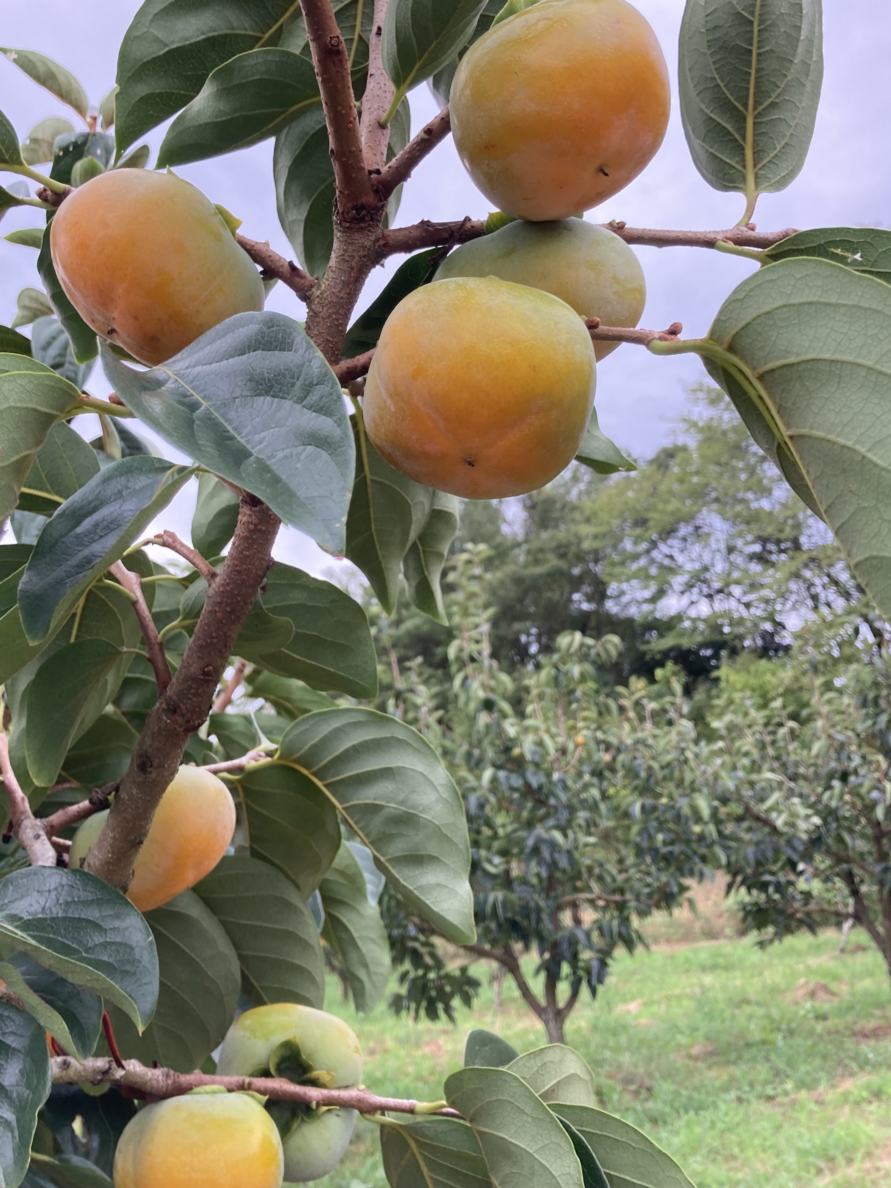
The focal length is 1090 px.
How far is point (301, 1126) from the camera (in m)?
0.768
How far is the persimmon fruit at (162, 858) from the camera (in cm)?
73.8
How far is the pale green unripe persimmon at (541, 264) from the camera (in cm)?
56.4
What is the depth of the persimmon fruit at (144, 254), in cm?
54.3
